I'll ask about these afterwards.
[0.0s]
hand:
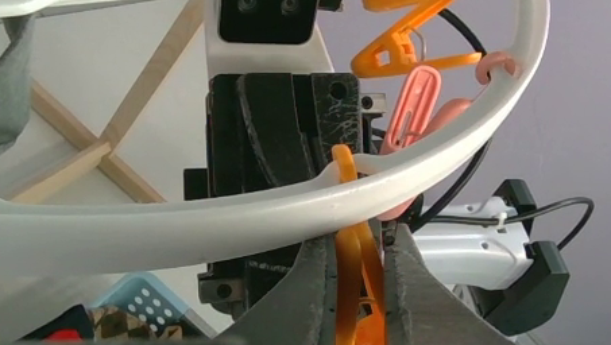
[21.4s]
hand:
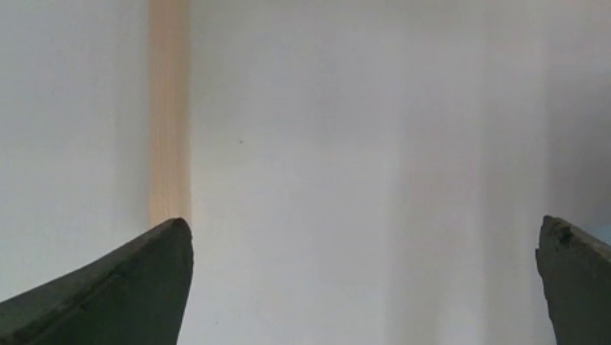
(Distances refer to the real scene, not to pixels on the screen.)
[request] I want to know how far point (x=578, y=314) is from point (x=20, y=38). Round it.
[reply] ~25 centimetres
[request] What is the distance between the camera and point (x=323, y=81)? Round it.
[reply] ~27 centimetres
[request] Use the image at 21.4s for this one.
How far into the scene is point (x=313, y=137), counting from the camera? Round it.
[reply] ~26 centimetres
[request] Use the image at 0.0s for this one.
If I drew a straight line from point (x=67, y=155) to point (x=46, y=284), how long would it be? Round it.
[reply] ~17 centimetres
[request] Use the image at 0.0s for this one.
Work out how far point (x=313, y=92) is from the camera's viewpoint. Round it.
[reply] ~24 centimetres
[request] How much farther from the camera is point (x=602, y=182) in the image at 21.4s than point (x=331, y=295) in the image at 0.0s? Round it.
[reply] 16 centimetres
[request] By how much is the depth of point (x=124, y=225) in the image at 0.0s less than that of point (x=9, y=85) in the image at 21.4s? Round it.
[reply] 15 centimetres
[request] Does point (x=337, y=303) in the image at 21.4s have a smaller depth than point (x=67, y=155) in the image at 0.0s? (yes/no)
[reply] Yes
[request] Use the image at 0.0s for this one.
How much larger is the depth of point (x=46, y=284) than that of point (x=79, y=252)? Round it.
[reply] ~50 centimetres
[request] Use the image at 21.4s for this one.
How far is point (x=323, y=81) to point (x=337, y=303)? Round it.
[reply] ~10 centimetres
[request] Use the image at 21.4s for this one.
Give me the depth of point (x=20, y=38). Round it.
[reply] ~27 centimetres
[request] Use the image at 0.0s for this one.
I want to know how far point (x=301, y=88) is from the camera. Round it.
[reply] ~24 centimetres
